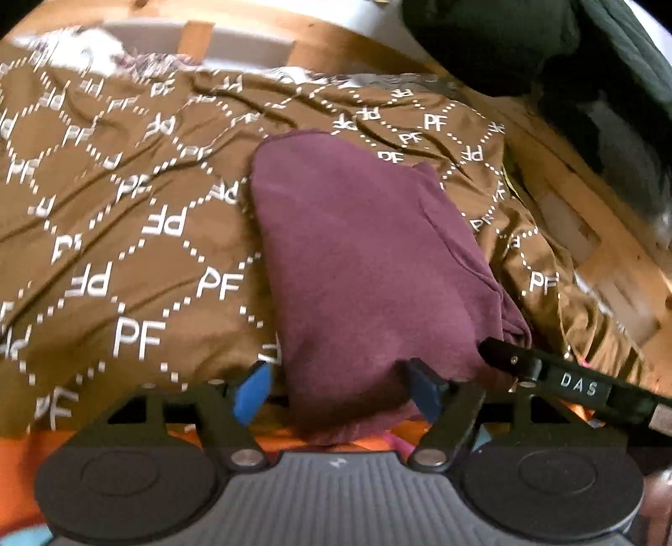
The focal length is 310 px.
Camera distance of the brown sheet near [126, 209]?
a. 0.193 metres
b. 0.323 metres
a
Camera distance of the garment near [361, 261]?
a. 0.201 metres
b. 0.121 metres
a
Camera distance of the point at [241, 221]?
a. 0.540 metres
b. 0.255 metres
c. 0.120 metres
b
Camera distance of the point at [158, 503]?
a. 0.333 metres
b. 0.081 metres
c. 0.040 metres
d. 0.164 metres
c
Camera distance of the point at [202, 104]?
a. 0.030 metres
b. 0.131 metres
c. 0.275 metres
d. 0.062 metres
c
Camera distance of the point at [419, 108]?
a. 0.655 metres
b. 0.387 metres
b
